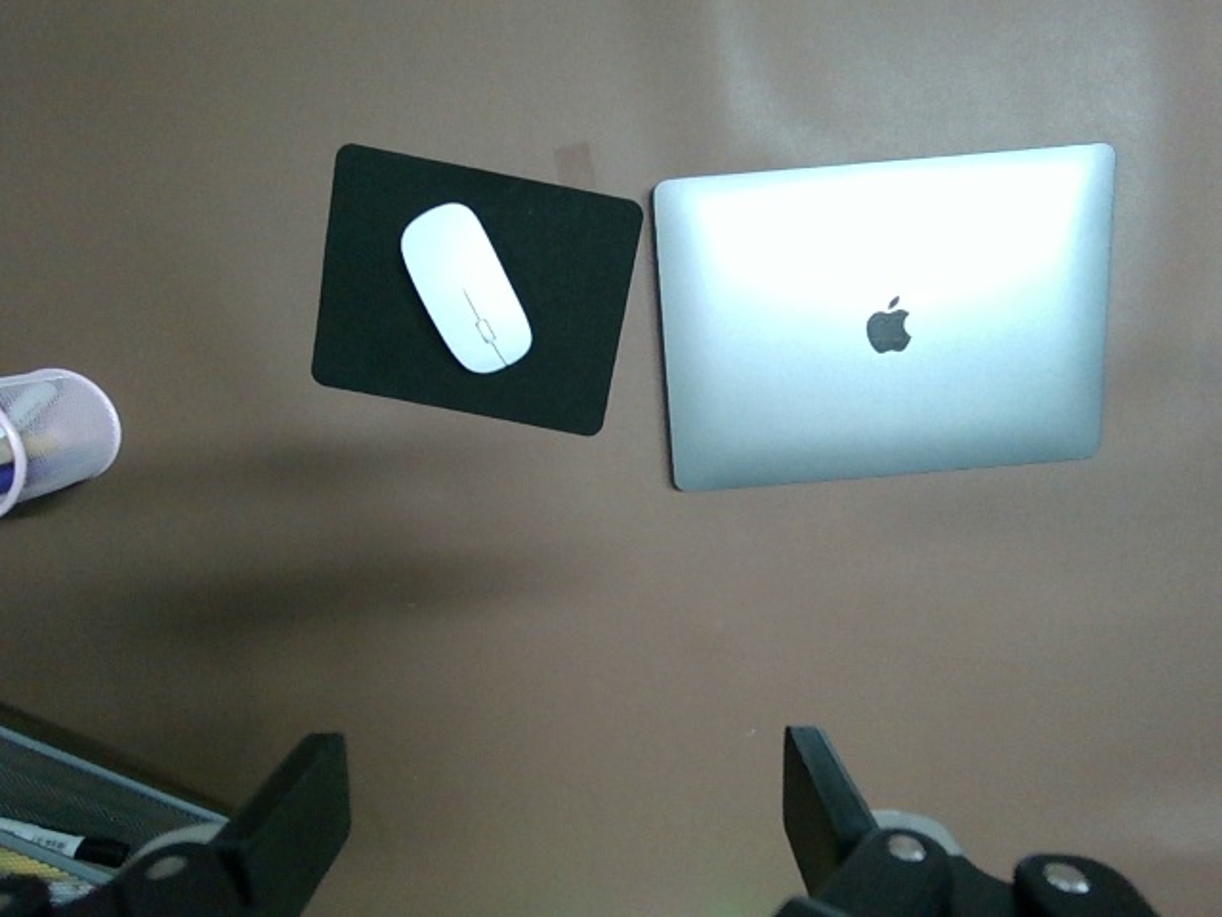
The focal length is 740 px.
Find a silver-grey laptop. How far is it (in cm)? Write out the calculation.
Location: (871, 319)
Edges: (664, 336), (1107, 300)
Span in pixels = √((1107 − 664)² + (336 − 300)²) = 444 px
Actual span ≈ 30.2 cm
Distance = focal length × actual span / span in pixels = 740 × 30.2 / 444 = 50.3 cm
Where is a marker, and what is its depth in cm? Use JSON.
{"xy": [104, 851], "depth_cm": 54.8}
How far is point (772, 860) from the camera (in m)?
0.602
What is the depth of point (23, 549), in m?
0.545
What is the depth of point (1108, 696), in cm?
56.8
